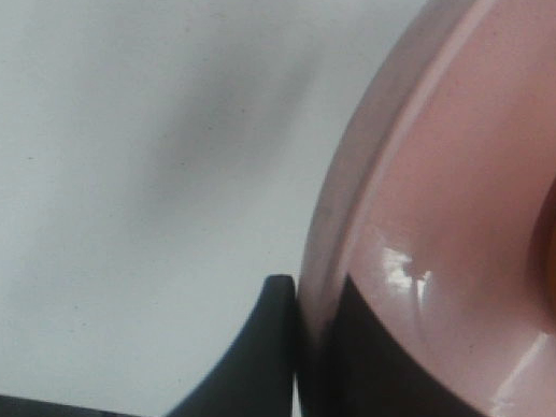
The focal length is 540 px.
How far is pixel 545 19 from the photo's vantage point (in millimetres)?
116

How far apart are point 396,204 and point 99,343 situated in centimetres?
15.3

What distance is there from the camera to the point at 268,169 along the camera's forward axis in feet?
0.776

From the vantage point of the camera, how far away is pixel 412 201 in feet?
0.405

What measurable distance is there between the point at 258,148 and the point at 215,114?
25mm

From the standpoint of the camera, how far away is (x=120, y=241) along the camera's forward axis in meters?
0.217

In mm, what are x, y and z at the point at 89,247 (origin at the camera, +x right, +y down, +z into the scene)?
(-72, 15, 213)

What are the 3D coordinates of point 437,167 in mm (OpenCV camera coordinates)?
(37, -10, 123)

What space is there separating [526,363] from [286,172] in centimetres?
12.5

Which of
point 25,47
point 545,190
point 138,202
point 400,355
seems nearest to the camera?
point 400,355

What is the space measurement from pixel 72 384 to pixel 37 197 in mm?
78

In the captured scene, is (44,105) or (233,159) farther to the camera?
(233,159)

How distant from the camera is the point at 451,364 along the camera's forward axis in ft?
0.472

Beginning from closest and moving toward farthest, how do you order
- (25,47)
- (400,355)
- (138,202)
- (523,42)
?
(400,355)
(523,42)
(25,47)
(138,202)

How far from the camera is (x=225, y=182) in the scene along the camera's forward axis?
0.229 metres

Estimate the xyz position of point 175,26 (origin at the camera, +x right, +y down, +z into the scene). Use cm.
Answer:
(-3.9, -7.0, 20.4)

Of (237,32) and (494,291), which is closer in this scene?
(494,291)

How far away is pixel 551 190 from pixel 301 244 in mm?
130

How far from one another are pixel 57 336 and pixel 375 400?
0.176m

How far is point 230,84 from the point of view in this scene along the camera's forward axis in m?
0.219

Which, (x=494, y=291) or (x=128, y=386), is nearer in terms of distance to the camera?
(x=494, y=291)

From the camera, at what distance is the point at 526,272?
0.479ft

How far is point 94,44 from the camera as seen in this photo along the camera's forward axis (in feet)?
0.635
